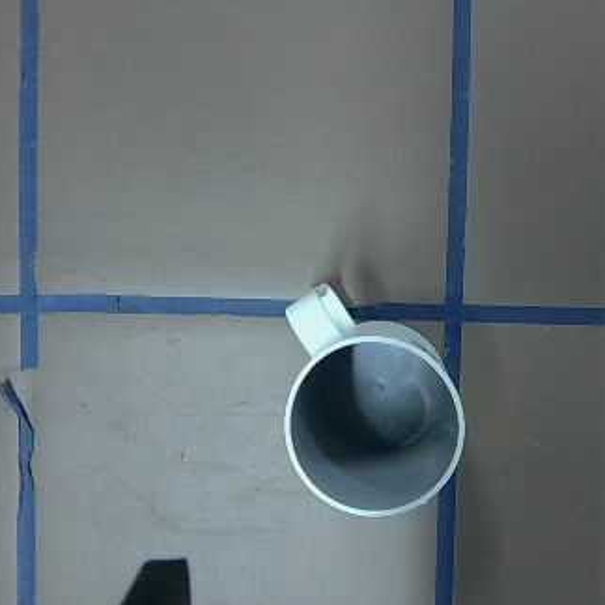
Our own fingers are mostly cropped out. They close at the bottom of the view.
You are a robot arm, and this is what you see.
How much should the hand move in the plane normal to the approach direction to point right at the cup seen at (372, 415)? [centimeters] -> left by 1.7 cm, then down by 6.0 cm
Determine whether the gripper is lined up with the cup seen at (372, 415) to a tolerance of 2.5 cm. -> no
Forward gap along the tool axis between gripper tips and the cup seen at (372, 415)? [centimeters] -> approximately 32.5 cm
